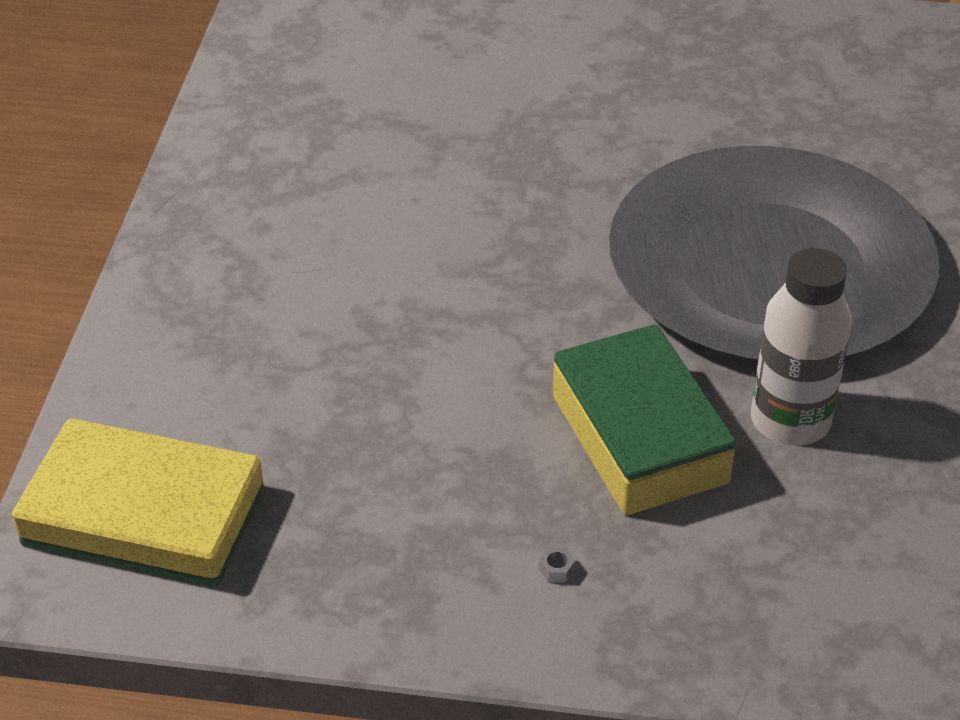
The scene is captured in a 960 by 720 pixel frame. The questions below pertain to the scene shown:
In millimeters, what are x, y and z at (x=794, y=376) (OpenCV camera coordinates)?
(166, 9, 943)

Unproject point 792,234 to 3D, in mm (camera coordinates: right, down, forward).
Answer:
(193, -77, 1100)

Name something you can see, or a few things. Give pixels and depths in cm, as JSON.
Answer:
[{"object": "plate", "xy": [744, 236], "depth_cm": 109.8}, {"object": "sponge", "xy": [642, 419], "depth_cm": 94.6}]

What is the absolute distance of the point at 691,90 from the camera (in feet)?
3.978

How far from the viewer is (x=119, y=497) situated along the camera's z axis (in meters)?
0.919

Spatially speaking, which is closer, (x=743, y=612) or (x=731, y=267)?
(x=743, y=612)

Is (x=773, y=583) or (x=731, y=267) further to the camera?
(x=731, y=267)

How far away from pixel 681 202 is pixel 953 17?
0.305 meters

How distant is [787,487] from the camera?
3.143 feet

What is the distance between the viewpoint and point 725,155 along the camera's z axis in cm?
113.7

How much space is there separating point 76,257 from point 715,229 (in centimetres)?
120.6

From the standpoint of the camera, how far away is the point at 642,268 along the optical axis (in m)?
1.064

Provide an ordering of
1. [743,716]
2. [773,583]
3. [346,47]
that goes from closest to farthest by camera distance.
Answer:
[743,716] < [773,583] < [346,47]

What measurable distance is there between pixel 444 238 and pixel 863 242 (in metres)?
0.257

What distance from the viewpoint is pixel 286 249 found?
109.6 centimetres

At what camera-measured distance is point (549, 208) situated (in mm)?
1124

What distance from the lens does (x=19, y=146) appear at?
2.285 meters

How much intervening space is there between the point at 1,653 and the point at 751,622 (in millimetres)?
375
